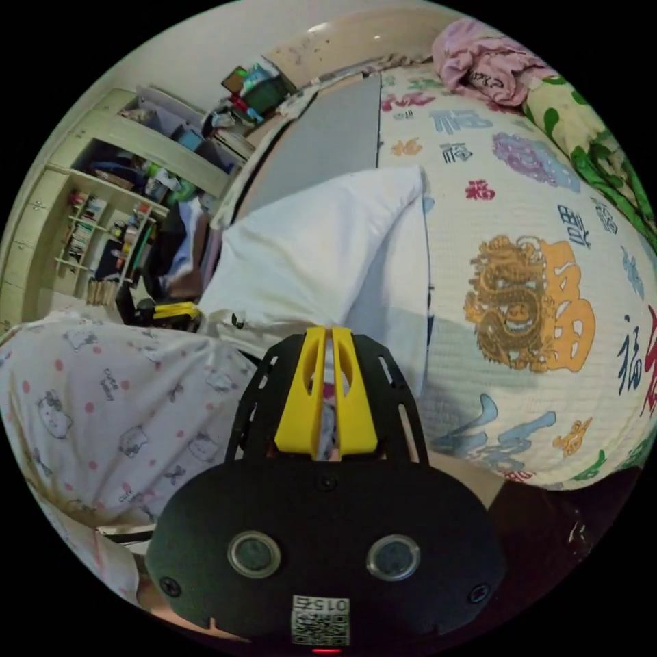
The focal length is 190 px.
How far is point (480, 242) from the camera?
0.686 ft

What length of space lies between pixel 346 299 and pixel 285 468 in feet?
0.89

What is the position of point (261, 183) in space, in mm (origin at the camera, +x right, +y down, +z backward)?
(-253, -582, -595)

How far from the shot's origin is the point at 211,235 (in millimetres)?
687

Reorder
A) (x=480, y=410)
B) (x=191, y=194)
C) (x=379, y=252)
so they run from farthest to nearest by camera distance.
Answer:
(x=191, y=194) > (x=379, y=252) > (x=480, y=410)

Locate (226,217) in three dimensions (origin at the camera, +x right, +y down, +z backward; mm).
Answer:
(-468, -540, -740)

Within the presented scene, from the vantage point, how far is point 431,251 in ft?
0.83

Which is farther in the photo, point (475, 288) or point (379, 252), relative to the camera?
point (379, 252)

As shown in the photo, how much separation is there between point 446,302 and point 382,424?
23.5 centimetres

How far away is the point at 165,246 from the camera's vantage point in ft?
1.58

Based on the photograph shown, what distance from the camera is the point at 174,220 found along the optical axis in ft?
1.67

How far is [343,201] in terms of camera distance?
333mm

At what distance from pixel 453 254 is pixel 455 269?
0.082 feet

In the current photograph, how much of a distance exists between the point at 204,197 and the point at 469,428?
3.45 metres

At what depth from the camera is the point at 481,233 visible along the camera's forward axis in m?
0.21

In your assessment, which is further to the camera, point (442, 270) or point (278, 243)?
point (278, 243)

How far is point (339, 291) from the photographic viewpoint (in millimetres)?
306

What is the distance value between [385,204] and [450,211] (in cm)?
11.5

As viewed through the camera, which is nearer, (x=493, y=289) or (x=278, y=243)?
(x=493, y=289)

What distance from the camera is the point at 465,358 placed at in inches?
8.39

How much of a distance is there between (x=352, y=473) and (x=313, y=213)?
0.44 meters

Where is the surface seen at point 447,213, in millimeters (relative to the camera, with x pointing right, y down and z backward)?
(199, -195, -243)

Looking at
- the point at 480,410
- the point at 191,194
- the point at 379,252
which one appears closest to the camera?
the point at 480,410
